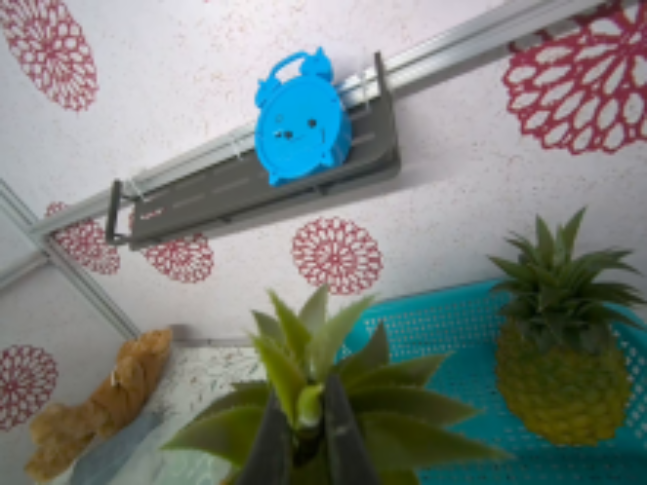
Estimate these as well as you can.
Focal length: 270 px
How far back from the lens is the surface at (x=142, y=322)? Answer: Maybe 82.2 cm.
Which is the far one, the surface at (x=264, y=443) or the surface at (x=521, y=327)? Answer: The surface at (x=521, y=327) sits farther back.
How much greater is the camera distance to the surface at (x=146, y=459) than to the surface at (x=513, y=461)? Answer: The surface at (x=146, y=459) is farther by 18.0 cm.
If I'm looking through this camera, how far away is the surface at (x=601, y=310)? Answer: I'd say 25.4 cm.
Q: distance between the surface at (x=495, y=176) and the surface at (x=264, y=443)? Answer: They're about 41.0 cm apart.
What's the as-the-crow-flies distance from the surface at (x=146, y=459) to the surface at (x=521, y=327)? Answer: I'd say 67.4 cm.
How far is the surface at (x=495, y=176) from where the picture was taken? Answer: Roughly 37.2 cm from the viewpoint.
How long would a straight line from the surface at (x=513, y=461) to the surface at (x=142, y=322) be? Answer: Straight line: 93.0 cm.
